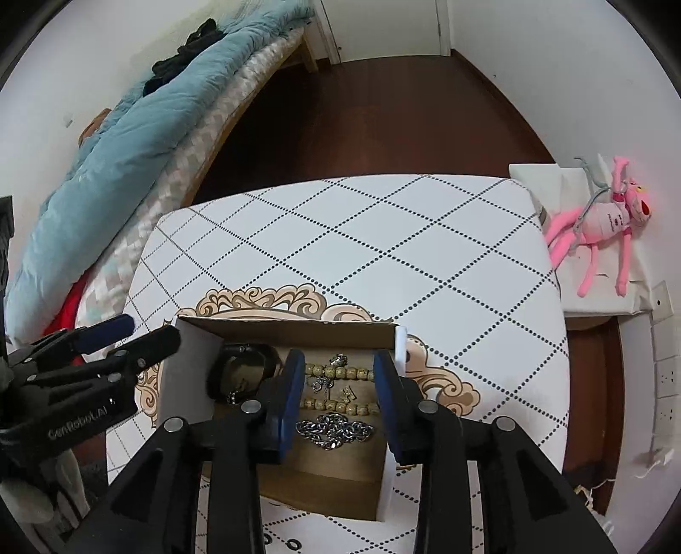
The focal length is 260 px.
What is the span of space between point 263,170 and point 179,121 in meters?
0.66

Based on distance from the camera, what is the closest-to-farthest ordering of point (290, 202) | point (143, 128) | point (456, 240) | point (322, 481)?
point (322, 481) < point (456, 240) < point (290, 202) < point (143, 128)

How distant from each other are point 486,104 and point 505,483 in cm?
154.2

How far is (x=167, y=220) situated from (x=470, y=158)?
3.288 ft

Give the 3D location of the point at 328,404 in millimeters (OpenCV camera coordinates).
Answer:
(-8, 90, 194)

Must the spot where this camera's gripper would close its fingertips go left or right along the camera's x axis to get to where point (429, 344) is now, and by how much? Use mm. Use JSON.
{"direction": "right", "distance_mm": 73}

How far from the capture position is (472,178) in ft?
0.84

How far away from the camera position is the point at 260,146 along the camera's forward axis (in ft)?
3.72

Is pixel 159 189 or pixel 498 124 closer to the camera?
pixel 159 189

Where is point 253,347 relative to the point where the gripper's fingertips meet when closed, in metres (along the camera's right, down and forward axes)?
(-0.070, 0.010, 0.072)

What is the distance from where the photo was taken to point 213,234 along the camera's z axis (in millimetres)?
312

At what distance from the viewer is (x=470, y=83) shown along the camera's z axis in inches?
41.71

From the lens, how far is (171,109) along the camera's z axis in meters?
0.38

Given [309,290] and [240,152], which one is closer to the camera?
[309,290]

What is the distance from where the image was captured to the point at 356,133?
3.305ft

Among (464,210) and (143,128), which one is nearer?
(464,210)

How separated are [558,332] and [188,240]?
1.477 ft

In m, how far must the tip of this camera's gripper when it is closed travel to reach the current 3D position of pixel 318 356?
0.09

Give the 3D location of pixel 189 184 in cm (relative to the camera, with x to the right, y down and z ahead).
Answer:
(-32.5, -23.0, 47.3)

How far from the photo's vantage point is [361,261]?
246mm

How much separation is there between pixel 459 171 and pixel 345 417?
3.054ft

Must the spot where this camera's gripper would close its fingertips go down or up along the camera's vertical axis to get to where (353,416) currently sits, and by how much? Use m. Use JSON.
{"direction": "down", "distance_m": 0.064}

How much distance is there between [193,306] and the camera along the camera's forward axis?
275 mm

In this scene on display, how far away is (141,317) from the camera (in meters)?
0.29

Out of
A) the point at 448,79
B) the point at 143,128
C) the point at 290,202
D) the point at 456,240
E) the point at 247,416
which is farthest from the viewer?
the point at 448,79

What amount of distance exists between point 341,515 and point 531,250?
27.1 centimetres

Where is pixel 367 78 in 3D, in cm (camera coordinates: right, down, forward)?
(18.5, -133.4, 125.3)
